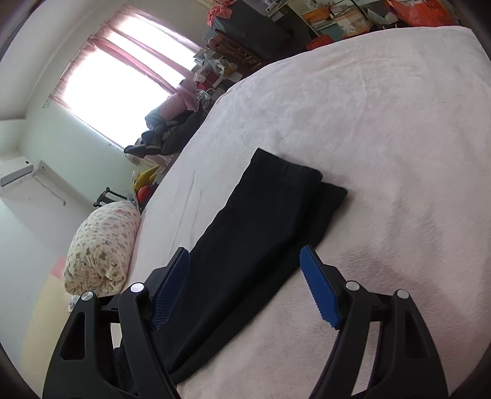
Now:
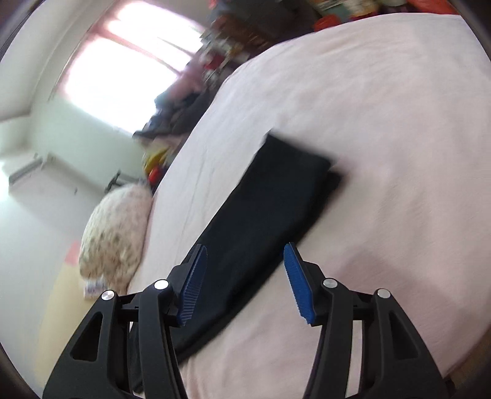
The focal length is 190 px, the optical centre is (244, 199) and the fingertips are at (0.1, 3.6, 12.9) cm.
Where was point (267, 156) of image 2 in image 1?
[257, 172]
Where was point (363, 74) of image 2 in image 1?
[360, 89]
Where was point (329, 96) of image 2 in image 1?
[326, 113]
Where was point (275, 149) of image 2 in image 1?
[265, 164]
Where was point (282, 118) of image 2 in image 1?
[276, 136]
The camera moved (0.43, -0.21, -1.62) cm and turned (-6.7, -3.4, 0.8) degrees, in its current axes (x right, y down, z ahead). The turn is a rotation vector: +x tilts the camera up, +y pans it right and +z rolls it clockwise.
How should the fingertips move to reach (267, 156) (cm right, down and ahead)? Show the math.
Match in image 1: (257, 172)
Lens distortion: small
With the camera's turn undone = (257, 172) rotated by (6.7, 3.4, -0.8) degrees = (268, 148)
Parallax in y = 148 - 156 = -8 px, too small to triangulate
Estimated depth: about 25.1 cm
Right of the camera: about 3.1 cm
Down from the camera: about -5.9 cm
Offset = (right, down, depth) - fingertips = (3.1, -5.9, 25.1) - (0.1, 3.6, 12.9) = (3.0, -9.5, 12.2) cm
Is that point where the fingertips would close? no
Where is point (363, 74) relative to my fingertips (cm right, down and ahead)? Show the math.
Match in image 1: (360, 89)
Lens distortion: too large to triangulate
Estimated depth: about 17.3 cm
Right of the camera: about 15.8 cm
Down from the camera: about -16.7 cm
Offset = (right, down, depth) - fingertips = (15.8, -16.7, 17.3) - (0.1, 3.6, 12.9) = (15.7, -20.3, 4.4) cm
Is that point where the fingertips would close? no
